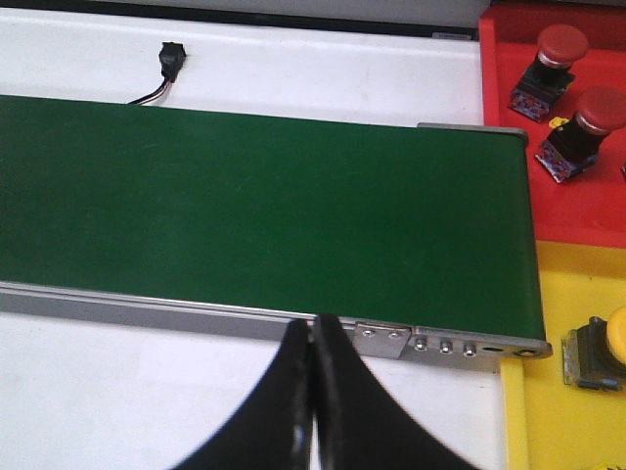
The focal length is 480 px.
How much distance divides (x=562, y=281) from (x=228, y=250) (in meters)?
0.25

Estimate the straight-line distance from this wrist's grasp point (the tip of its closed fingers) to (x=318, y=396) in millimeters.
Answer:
27

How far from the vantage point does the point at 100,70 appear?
0.49 metres

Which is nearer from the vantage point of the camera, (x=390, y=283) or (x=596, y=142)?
(x=390, y=283)

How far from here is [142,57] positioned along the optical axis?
0.49 m

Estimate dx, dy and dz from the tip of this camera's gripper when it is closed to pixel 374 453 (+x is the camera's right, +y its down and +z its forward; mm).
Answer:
(5, -2, -54)

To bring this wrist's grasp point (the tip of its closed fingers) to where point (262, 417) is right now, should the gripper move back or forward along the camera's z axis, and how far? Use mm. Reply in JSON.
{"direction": "back", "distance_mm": 44}

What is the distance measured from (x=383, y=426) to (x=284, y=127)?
1.001 feet

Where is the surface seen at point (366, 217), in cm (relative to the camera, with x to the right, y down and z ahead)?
(3.8, -0.4, 32.1)

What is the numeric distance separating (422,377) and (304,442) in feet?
0.96

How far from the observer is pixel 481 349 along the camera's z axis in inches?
11.40

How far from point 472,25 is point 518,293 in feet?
1.03

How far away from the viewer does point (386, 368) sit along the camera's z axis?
0.34 meters

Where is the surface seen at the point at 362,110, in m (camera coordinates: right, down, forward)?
(0.049, -0.107, 0.455)

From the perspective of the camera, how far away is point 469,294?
294mm

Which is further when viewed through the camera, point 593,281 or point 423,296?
point 593,281

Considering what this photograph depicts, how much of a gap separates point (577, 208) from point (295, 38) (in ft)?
1.02

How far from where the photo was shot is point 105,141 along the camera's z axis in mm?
354

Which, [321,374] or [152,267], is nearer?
[321,374]

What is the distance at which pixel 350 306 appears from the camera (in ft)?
0.96

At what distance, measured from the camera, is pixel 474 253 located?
30.6 centimetres

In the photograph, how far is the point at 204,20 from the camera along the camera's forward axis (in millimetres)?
517

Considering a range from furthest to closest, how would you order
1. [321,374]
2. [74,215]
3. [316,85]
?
[316,85] > [74,215] > [321,374]

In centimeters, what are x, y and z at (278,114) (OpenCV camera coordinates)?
(-3.0, -10.3, 45.5)

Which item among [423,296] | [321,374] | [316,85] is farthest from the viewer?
[316,85]

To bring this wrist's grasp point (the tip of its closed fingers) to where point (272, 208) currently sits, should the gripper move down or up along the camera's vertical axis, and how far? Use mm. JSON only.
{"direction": "up", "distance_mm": 42}

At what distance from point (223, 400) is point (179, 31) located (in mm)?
376
